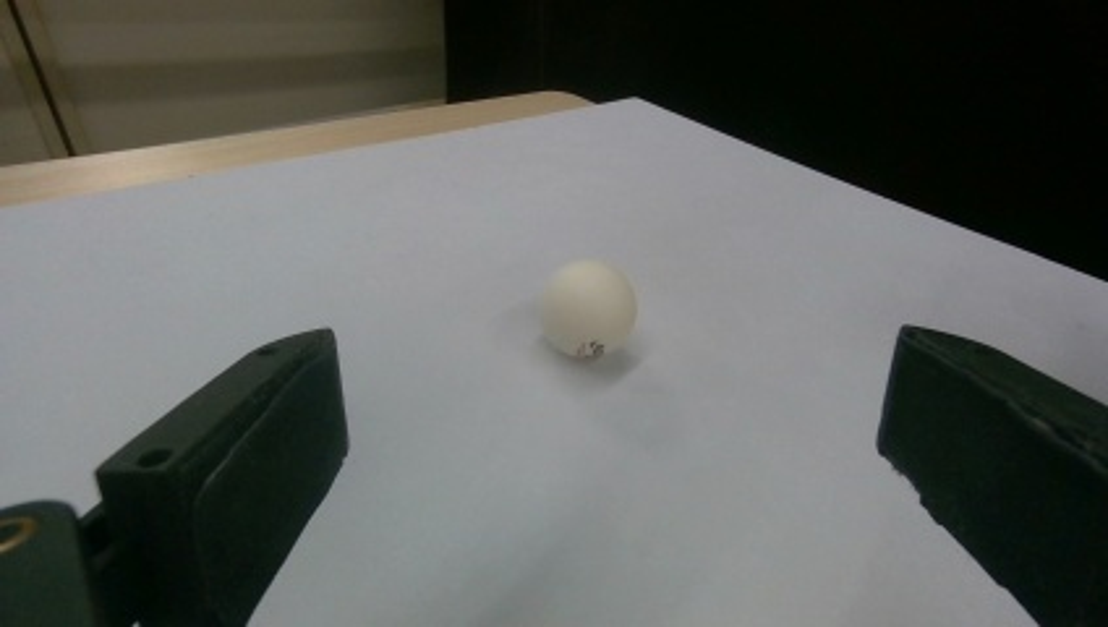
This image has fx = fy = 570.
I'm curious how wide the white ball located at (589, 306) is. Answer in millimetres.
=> I'd say 37 mm.
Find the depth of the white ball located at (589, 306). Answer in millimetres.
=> It's about 216 mm away.
